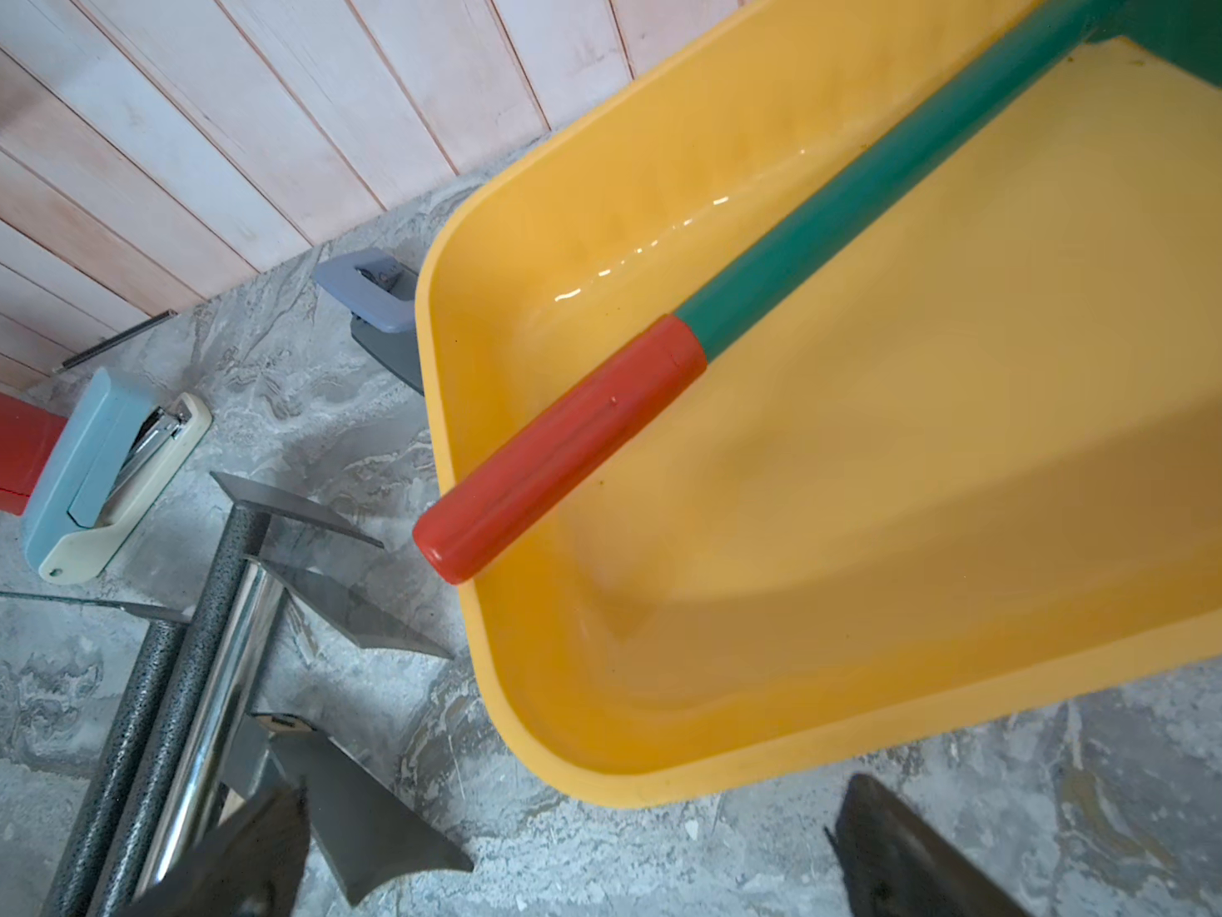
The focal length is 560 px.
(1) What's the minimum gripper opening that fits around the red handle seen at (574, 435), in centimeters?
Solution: 2.4 centimeters, roughly.
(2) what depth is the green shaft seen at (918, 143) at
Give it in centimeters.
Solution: Approximately 20.8 centimeters.
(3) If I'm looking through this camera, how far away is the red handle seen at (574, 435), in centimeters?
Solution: It's roughly 18.1 centimeters from the lens.
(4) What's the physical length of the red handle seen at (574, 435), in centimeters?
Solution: It comes to about 11.1 centimeters.
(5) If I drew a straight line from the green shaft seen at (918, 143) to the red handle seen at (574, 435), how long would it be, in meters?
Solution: The distance is about 0.168 meters.
